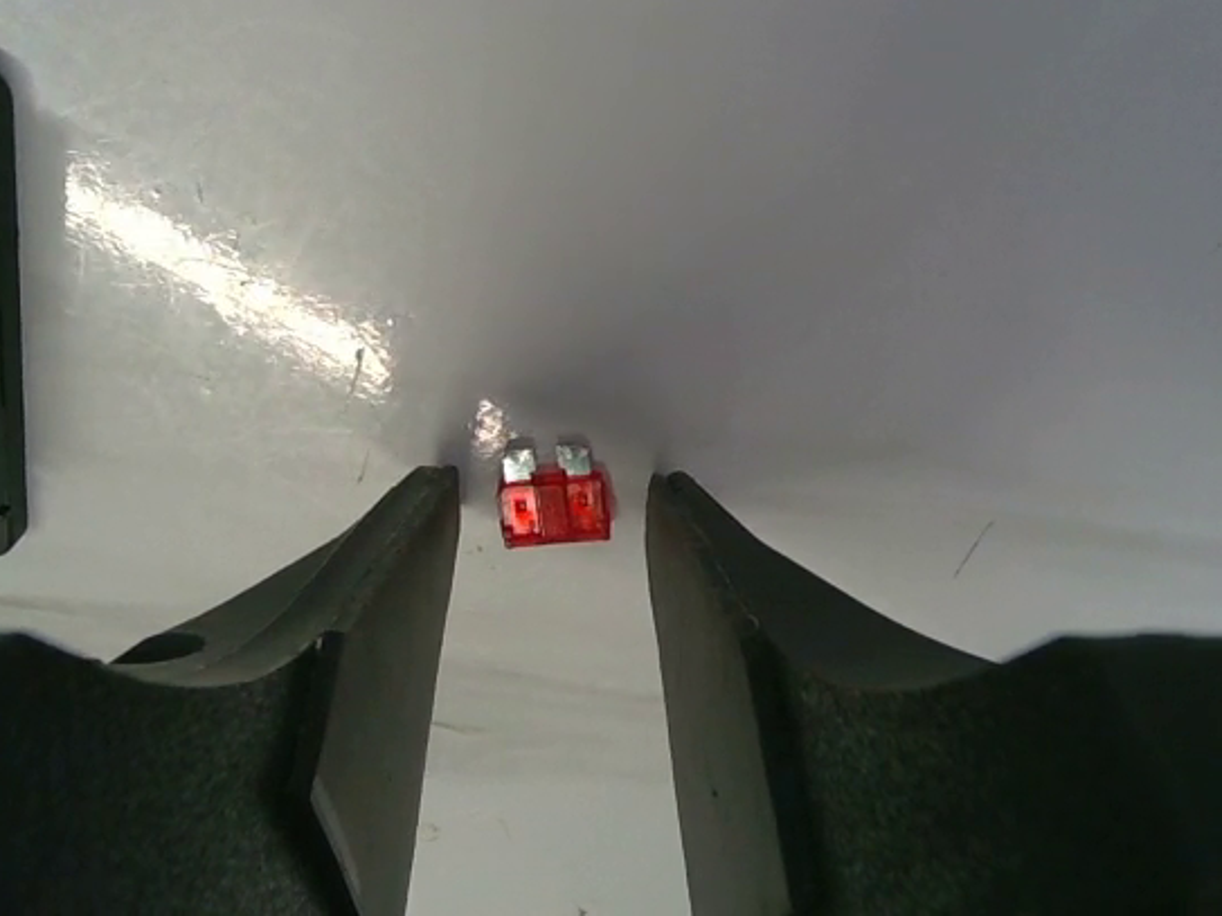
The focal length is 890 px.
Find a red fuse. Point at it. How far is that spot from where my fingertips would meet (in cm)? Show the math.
Where the fingertips would meet: at (533, 489), depth ≈ 14.9 cm
Red fuse: at (552, 505), depth ≈ 14.7 cm
Ahead = object depth − fingertip depth = 14.7 − 14.9 = -0.2 cm
Right of the fingertips ≈ 0.3 cm
Down from the fingertips ≈ 0.2 cm
Total distance = √(ahead² + right² + down²) = √((-0.2)² + 0.3² + 0.2²) = 0.4 cm
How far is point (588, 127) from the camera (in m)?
0.121
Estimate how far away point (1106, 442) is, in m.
0.145
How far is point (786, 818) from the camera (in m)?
0.061
